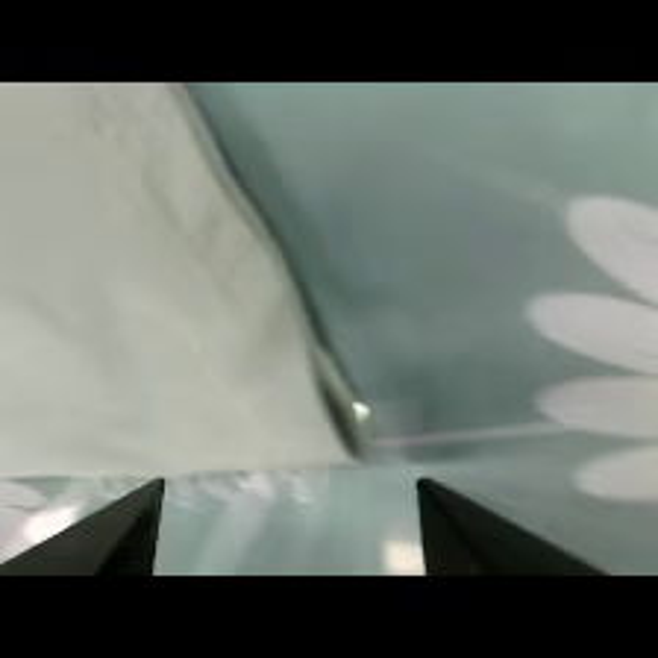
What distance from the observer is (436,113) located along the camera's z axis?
124 mm

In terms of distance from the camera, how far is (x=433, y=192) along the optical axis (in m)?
0.134

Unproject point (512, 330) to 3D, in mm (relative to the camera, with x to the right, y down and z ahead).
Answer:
(49, -8, 147)

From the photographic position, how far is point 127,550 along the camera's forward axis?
0.528 feet

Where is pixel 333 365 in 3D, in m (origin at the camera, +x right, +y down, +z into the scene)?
(0.012, 0.000, 0.175)

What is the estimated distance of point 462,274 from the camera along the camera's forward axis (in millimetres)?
143

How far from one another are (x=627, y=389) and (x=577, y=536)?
0.171ft

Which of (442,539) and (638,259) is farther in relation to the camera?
(442,539)

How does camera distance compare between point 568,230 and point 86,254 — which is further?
point 86,254

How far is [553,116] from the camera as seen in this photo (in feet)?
0.385

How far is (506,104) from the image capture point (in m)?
0.119

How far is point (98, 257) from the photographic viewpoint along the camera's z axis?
18.6 centimetres

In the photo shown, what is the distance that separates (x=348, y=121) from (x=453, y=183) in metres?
0.024

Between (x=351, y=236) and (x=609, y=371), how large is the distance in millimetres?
62

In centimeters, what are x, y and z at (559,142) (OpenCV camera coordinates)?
(4.8, -4.0, 12.0)

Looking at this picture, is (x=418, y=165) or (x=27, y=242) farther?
(x=27, y=242)

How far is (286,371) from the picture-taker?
18.3 centimetres

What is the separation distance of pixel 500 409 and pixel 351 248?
0.175 feet

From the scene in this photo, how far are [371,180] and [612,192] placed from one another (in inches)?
1.76

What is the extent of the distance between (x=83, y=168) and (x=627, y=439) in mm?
144

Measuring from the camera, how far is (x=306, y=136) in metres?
0.138
